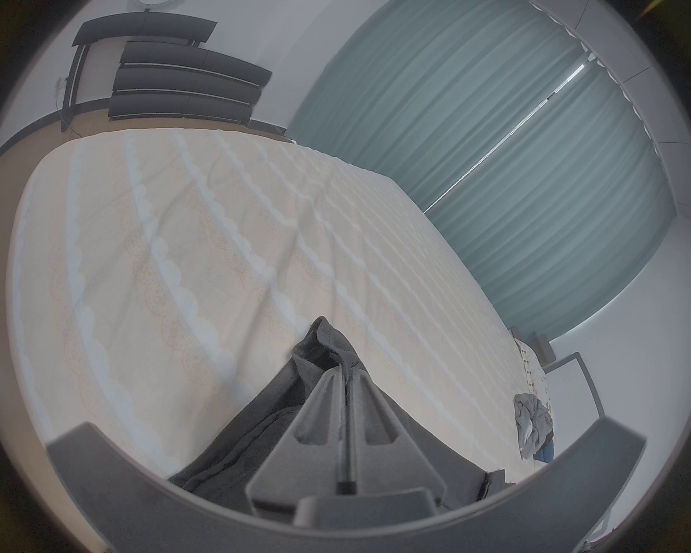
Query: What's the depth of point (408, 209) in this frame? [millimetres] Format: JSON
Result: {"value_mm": 824}
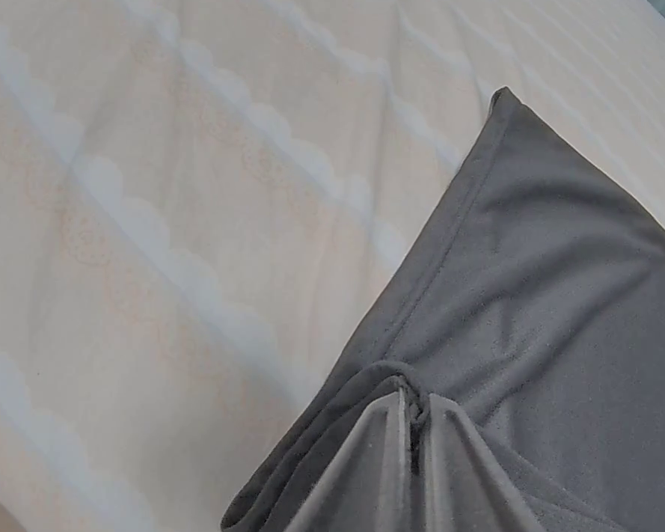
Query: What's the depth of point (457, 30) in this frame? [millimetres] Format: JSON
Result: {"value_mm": 265}
